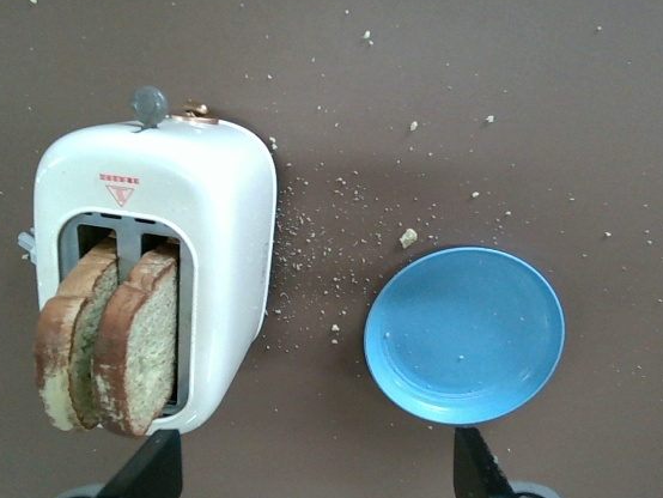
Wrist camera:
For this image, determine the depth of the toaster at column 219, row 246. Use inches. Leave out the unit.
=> 11.8
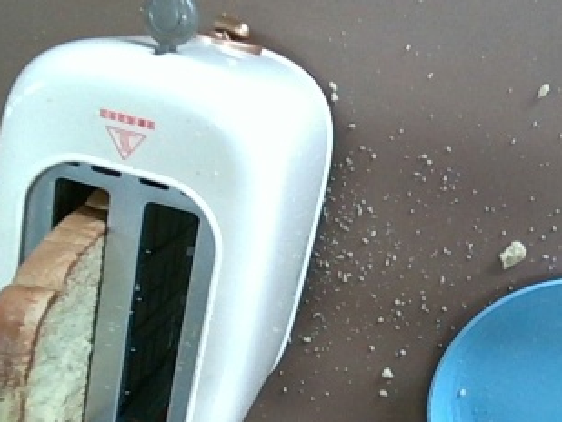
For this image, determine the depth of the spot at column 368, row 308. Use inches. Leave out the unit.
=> 18.8
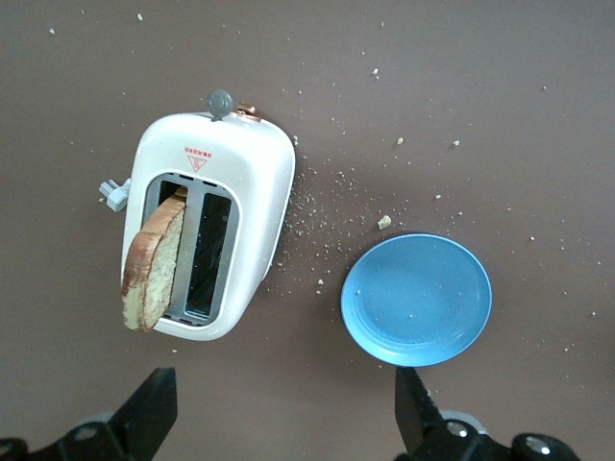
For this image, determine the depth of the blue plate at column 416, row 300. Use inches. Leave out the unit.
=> 20.2
